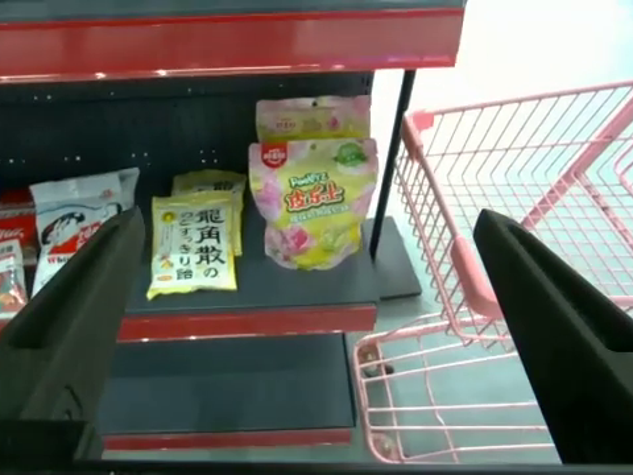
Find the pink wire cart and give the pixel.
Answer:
[540, 210]

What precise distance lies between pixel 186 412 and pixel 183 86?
65.9 cm

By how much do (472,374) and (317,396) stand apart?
41.6cm

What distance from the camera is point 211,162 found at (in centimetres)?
77.2

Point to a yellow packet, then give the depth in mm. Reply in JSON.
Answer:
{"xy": [194, 244], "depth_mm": 656}

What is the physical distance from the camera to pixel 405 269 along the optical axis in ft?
4.418

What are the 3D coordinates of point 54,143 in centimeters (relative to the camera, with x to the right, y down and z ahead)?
(-45.1, -16.3, 70.6)

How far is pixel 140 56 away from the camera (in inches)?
11.68

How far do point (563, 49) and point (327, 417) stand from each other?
236.1cm

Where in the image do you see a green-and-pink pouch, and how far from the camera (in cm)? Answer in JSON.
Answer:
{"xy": [314, 185], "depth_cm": 58.2}

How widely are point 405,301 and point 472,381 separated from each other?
0.945 ft

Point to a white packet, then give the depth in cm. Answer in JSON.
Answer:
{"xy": [70, 226], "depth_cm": 64.2}

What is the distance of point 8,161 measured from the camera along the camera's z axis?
0.722 meters

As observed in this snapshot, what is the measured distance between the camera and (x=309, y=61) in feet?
1.030

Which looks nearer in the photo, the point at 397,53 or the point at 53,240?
the point at 397,53

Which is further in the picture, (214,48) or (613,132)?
(613,132)

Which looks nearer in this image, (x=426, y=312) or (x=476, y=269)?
(x=476, y=269)

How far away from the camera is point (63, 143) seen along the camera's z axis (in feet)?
2.324

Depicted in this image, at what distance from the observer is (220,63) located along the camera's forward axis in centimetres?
30.5

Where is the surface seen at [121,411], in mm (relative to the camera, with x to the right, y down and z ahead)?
(-417, 374, 892)

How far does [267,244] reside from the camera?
664 mm
